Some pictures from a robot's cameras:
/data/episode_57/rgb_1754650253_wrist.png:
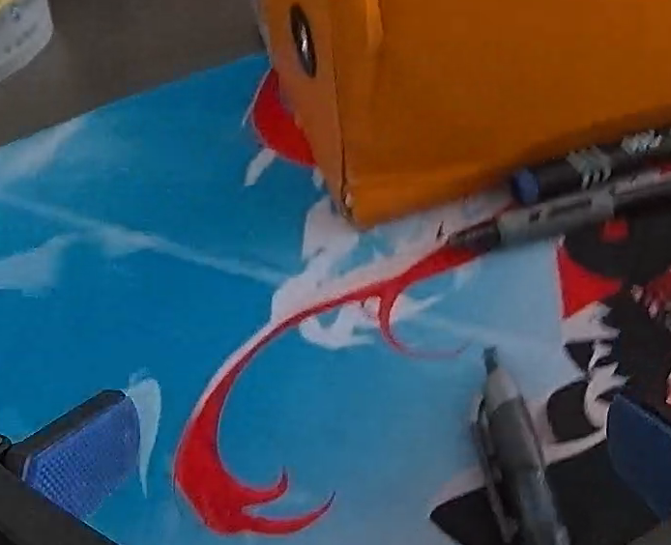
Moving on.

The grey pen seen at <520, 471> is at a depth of 164 millimeters.
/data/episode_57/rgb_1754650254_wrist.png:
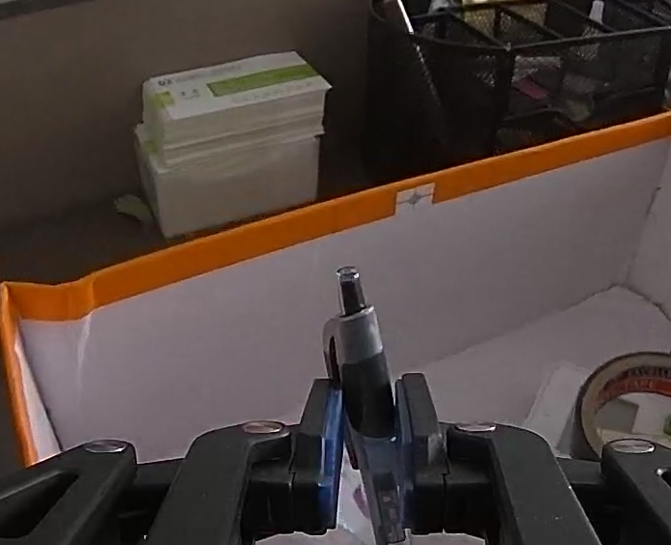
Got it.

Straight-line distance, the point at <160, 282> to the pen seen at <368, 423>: 113 millimeters.
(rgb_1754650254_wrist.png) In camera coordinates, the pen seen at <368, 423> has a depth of 123 millimeters.
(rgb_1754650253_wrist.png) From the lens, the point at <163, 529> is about 175 millimeters away.
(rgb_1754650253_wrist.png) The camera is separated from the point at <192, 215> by 260 millimeters.
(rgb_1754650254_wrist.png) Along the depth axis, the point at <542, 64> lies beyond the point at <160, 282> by 149 millimeters.
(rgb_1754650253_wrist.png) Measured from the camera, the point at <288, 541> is 169 millimeters away.
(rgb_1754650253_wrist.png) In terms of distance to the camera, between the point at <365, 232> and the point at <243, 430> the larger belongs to the point at <365, 232>.
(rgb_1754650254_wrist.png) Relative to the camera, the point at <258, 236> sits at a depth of 225 millimeters.
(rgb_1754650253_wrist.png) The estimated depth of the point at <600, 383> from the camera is 187 millimeters.
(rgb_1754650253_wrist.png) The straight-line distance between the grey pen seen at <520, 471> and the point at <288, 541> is 59 millimeters.
